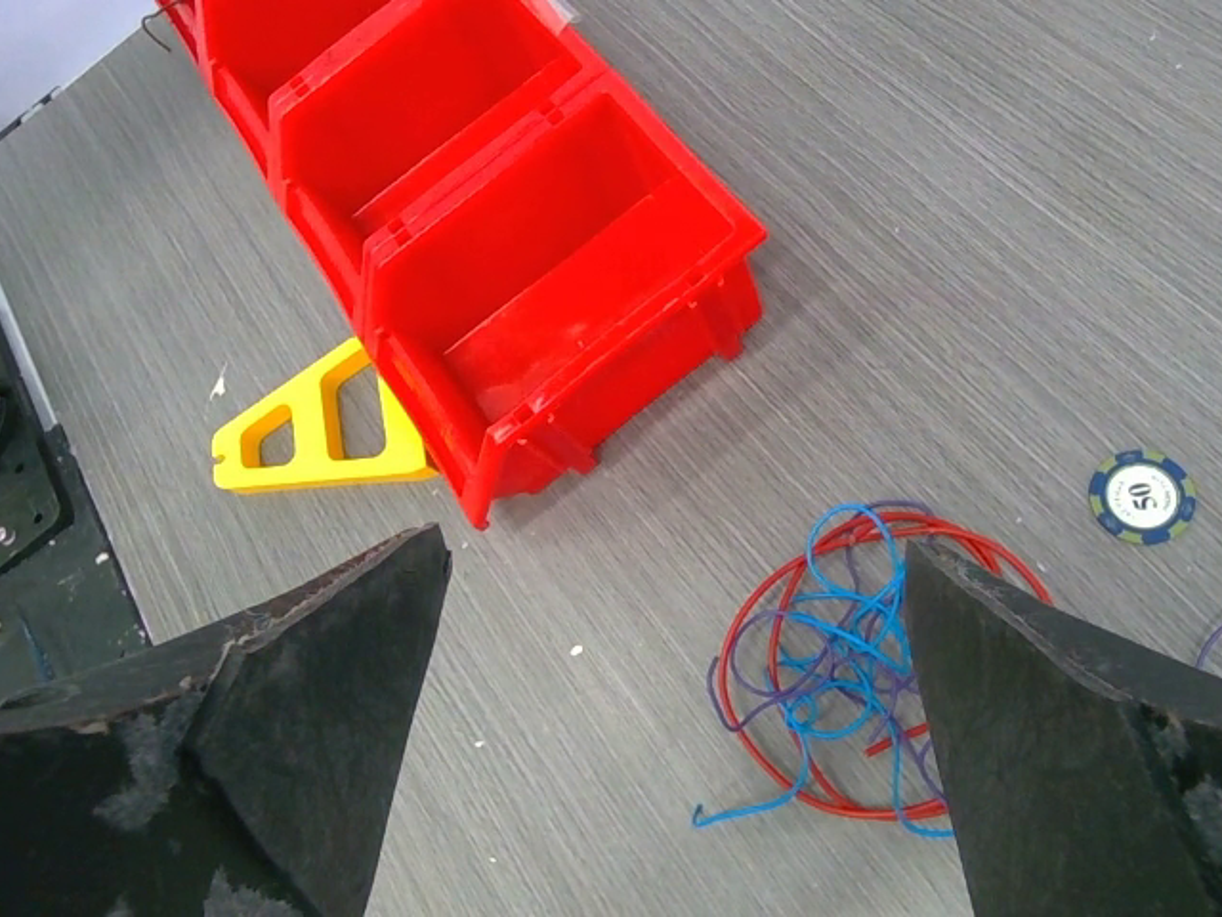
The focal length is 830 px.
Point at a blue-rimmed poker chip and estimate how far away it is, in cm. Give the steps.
Pixel: (1138, 491)
Opposite edges: (1142, 449), (1142, 543)
Size in the image = 543 − 449 = 94 px
Real size ≈ 4.0 cm
Distance = focal length × real size / size in the image = 830 × 4.0 / 94 = 35.3 cm
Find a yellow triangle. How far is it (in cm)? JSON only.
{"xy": [302, 405], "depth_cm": 44.4}
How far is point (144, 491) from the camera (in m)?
0.473
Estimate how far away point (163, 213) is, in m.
0.540
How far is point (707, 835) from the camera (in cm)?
34.4
